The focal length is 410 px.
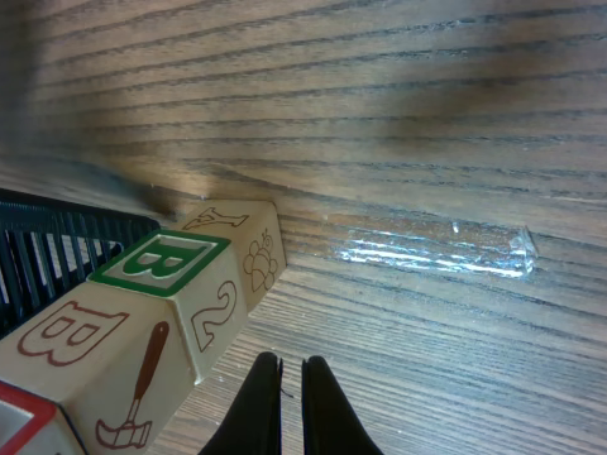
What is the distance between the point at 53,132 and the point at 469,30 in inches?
6.49

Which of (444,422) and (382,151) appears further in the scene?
(444,422)

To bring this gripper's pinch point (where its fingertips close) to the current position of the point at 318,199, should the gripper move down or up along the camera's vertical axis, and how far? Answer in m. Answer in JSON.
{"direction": "up", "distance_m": 0.044}

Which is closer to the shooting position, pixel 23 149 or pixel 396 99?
pixel 396 99

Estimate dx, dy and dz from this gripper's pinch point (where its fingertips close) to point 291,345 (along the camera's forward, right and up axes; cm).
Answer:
(8.3, -0.5, -1.7)

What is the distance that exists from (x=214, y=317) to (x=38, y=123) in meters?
0.13

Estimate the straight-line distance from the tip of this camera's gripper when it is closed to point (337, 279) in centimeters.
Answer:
5.9

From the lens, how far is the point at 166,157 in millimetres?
155

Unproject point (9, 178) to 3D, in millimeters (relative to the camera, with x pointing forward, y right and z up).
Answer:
(202, -146, 24)

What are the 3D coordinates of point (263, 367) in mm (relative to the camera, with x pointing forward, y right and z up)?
(84, -8, -29)

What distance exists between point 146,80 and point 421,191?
10.1 cm

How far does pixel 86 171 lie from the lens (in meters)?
0.18

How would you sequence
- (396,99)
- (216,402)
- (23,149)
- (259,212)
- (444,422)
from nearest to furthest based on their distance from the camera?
(396,99) → (259,212) → (444,422) → (23,149) → (216,402)

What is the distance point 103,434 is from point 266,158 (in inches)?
3.55

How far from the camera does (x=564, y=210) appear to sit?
109mm

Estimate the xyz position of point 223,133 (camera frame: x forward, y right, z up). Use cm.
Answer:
(14.0, -2.7, 3.2)

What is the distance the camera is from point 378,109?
0.12m

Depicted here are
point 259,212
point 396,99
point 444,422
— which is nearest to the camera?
point 396,99

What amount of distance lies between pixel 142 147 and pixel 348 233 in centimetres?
8.6

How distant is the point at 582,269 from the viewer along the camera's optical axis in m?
0.12

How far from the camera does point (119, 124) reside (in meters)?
0.16

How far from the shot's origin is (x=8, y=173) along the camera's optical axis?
0.660 ft

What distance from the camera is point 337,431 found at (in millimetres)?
62

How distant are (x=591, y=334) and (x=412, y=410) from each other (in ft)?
0.25

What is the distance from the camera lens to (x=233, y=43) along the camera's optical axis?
0.12 meters

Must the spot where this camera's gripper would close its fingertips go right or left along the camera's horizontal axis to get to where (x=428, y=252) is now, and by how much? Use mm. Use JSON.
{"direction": "right", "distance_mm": 40}
